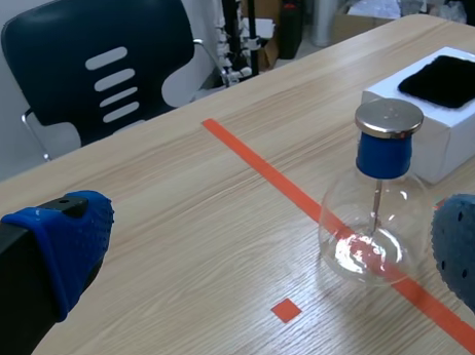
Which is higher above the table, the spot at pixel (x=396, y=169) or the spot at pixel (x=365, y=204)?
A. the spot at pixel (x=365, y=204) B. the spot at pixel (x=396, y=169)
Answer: B
